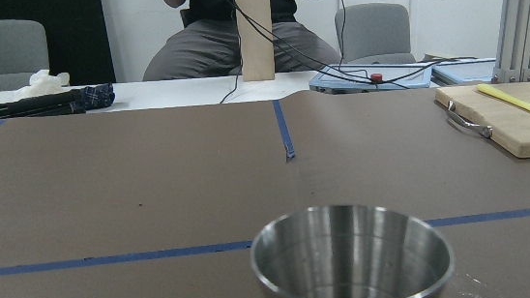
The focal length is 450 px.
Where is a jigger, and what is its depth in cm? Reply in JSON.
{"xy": [353, 276], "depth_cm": 22.5}
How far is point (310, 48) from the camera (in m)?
1.481
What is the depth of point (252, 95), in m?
1.155
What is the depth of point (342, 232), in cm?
22.7
